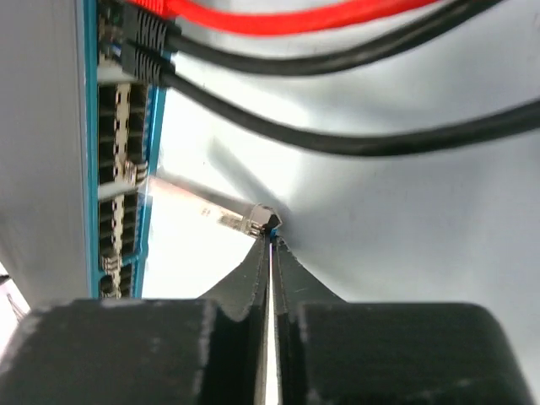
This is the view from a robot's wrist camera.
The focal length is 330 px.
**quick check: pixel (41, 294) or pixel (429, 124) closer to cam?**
pixel (429, 124)

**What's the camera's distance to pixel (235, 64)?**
10.9 centimetres

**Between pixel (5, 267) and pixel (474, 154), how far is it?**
49.5 centimetres

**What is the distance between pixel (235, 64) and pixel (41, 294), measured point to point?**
33.4 centimetres

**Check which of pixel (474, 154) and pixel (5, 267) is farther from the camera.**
pixel (5, 267)

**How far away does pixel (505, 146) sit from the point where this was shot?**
8.9 centimetres

